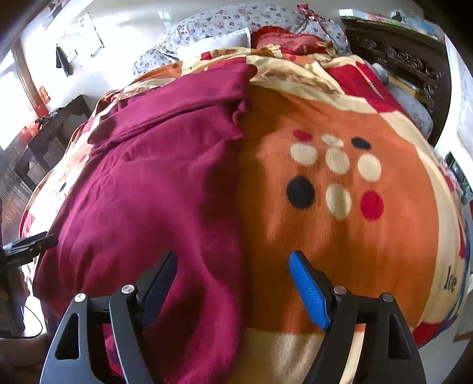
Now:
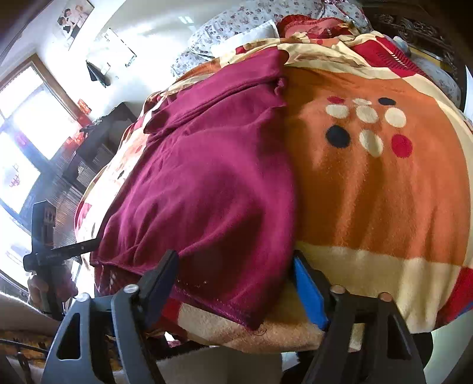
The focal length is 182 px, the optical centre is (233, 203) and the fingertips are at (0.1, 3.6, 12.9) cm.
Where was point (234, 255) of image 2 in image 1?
[175, 336]
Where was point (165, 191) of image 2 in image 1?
[99, 232]
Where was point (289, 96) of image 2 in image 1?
[249, 124]
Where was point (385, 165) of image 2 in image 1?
[350, 231]
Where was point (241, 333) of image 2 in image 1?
out of view
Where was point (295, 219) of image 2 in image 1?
[241, 303]
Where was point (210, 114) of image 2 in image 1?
[156, 136]
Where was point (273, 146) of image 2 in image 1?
[221, 197]
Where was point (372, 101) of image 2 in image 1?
[345, 141]
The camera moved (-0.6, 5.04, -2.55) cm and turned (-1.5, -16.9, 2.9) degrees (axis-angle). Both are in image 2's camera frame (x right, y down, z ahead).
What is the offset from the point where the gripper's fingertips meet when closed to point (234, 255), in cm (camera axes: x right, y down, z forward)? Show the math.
In image 1: (175, 336)
Lens distortion: too large to triangulate
Depth ≈ 12.8 cm
Right of the camera = (x − centre x) × depth / focal length = (234 − 233) × 12.8 / 182 = 0.1 cm
Down from the camera = (y − centre y) × depth / focal length = (255 − 203) × 12.8 / 182 = 3.7 cm
Offset = (right, down, depth) − fingertips = (0.1, 3.7, 12.8) − (0.1, 3.6, 12.9) = (0.0, 0.1, -0.1) cm
Would closing now pinch that exact spot? yes
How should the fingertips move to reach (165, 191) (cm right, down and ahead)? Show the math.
In image 1: (99, 232)
Lens distortion: too large to triangulate
Depth ≈ 22.3 cm
Right of the camera ≈ -8.8 cm
Down from the camera ≈ -1.6 cm
Offset = (right, down, depth) − fingertips = (-8.8, -1.6, 22.3) − (0.1, 3.6, 12.9) = (-8.9, -5.2, 9.4) cm
Would closing now pinch that exact spot? no
